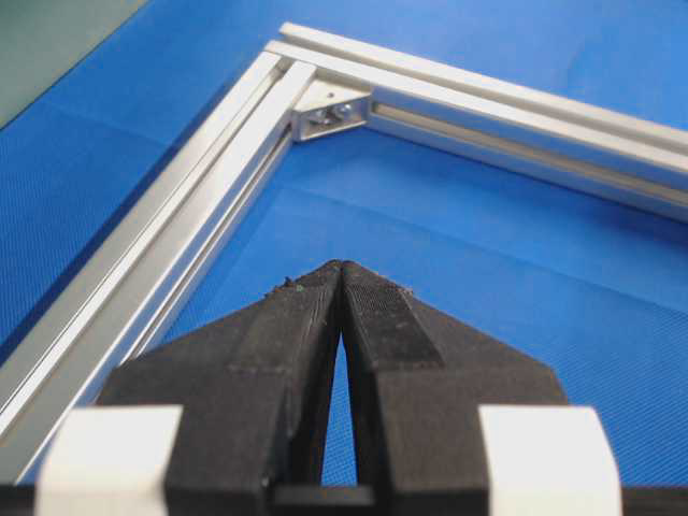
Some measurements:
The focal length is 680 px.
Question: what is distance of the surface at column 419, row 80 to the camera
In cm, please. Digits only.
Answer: 36

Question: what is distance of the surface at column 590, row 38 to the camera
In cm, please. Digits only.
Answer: 42

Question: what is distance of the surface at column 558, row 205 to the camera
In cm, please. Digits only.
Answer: 33

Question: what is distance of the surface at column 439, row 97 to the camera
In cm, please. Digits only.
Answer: 34

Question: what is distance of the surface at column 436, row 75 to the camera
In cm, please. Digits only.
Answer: 35

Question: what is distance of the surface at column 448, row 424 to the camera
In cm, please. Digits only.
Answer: 7

